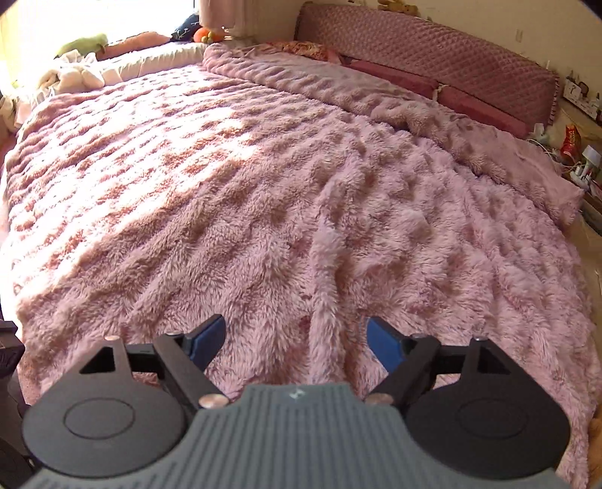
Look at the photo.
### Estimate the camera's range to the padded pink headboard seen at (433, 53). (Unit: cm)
127 cm.

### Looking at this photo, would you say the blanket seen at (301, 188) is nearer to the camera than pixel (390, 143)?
Yes.

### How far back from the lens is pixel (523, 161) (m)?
0.61 m.

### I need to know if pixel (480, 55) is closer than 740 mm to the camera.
No.

